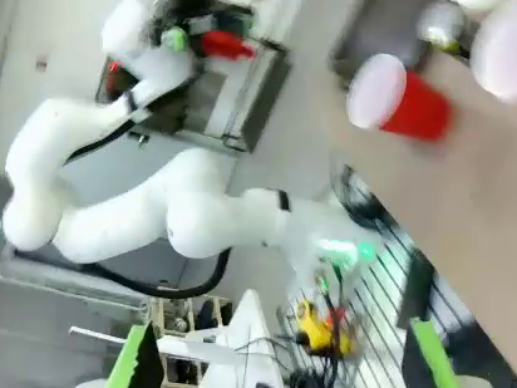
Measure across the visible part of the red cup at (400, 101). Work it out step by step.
True span: about 7.5 cm
Endpoints: (394, 132), (406, 71)
Span in pixels = sqrt((406 - 394)^2 + (132 - 71)^2) = 62 px
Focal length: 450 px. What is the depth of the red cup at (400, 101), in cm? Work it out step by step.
Distance from the camera = focal length * true span / span in pixels = 450 * 7.5 / 62 = 54.4 cm
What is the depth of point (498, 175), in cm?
46.2
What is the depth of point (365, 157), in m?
0.732
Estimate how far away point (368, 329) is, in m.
0.825
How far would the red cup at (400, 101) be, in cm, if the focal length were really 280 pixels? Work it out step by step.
Distance from the camera = focal length * true span / span in pixels = 280 * 7.5 / 62 = 33.9 cm
